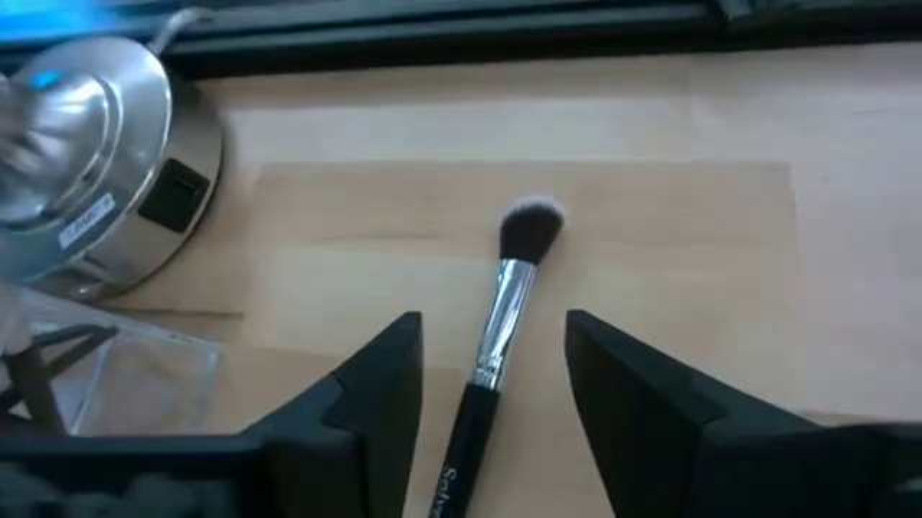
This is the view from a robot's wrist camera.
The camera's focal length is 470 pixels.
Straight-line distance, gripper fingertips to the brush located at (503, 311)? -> 6.1 cm
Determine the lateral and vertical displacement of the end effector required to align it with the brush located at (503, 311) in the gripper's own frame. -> right: 0.5 cm, then down: 2.3 cm
